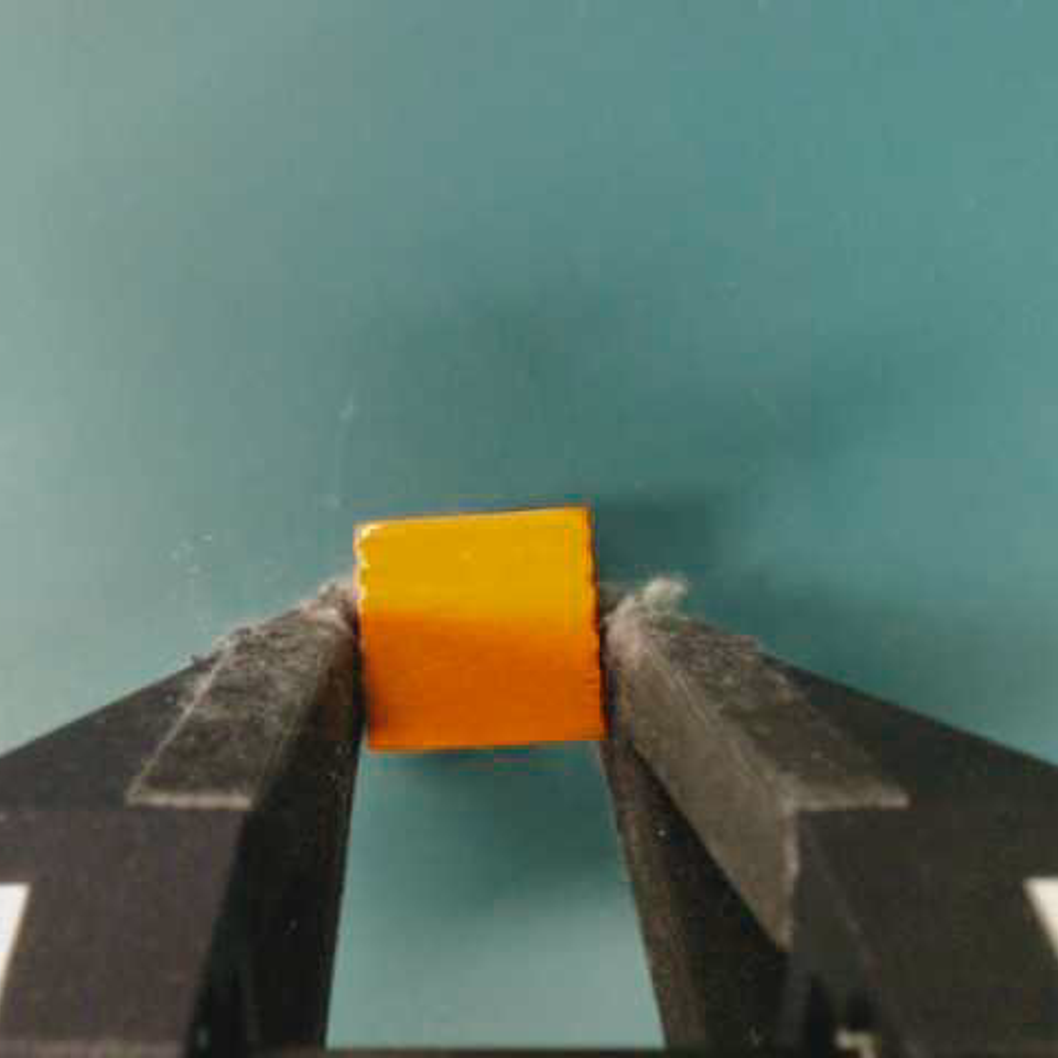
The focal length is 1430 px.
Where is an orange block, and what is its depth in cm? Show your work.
Pixel: (479, 633)
Endpoints: (363, 639), (596, 621)
Apparent size = √((596 − 363)² + (639 − 621)²) = 234 px
Real size ≈ 2.2 cm
Depth = focal length × real size / apparent size = 1430 × 2.2 / 234 = 13.4 cm
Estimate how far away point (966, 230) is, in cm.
16.2
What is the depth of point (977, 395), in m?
0.161
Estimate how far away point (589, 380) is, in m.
0.162
